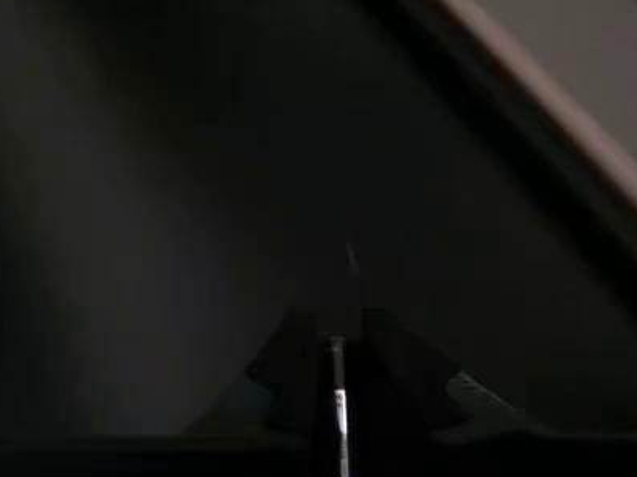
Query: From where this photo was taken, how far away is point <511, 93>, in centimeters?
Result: Around 25.3 cm
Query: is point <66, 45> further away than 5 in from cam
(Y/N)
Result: Y
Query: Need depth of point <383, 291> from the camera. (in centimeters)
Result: Around 23.8 cm
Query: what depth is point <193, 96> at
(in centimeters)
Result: Around 27.3 cm
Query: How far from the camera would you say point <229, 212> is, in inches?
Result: Around 9.9 in
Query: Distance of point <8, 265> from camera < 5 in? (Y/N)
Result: N
